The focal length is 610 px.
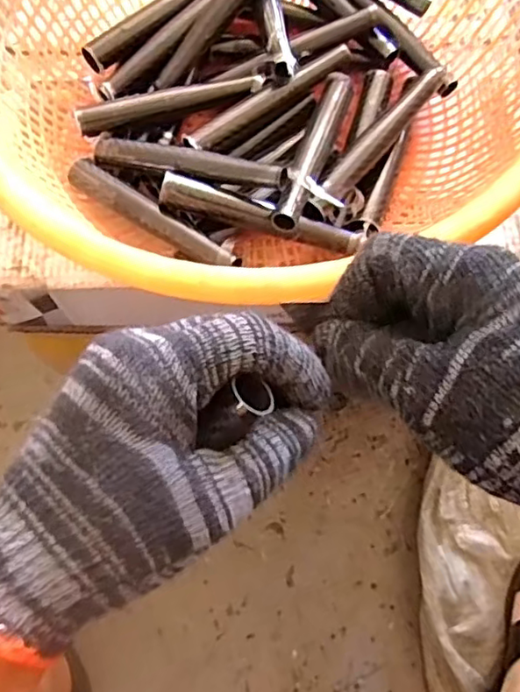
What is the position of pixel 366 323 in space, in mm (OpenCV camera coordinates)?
(42, -9, 241)

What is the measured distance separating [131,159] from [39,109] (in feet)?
0.302

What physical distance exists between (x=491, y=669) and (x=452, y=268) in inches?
22.55

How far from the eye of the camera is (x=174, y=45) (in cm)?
46.5

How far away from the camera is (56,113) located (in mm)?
467

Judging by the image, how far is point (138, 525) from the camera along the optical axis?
186 millimetres

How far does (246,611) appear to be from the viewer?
26.11 inches

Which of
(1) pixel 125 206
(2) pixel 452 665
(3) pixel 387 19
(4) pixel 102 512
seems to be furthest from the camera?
(2) pixel 452 665

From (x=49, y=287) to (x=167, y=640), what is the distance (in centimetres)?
40.5

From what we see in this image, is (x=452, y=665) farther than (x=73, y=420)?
Yes

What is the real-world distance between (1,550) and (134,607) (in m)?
0.522

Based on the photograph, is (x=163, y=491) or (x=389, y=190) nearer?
(x=163, y=491)

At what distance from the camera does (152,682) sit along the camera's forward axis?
0.644m

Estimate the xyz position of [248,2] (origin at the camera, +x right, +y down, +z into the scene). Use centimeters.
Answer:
(-0.9, -27.4, 47.1)

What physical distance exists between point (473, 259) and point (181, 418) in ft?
0.379

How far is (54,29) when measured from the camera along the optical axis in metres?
0.466

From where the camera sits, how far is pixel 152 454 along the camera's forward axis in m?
0.187

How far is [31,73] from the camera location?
448mm

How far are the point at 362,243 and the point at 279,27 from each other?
0.597 ft

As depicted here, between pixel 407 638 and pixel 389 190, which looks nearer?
pixel 389 190

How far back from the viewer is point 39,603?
181 mm

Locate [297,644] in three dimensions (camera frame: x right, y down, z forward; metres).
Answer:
(0.038, 0.307, 0.655)

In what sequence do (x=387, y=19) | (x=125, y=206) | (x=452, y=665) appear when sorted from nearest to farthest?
(x=125, y=206) < (x=387, y=19) < (x=452, y=665)
